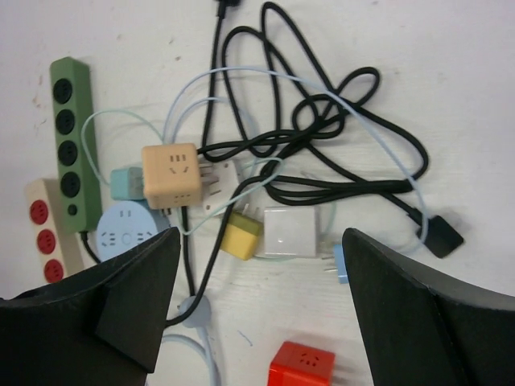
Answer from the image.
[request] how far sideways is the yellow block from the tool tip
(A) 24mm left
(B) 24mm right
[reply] A
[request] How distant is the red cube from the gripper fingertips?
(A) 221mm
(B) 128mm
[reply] A
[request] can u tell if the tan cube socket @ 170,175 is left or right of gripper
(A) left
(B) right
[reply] A
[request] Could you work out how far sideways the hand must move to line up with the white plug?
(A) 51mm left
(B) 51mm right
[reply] A
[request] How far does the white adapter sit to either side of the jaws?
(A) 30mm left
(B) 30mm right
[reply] B
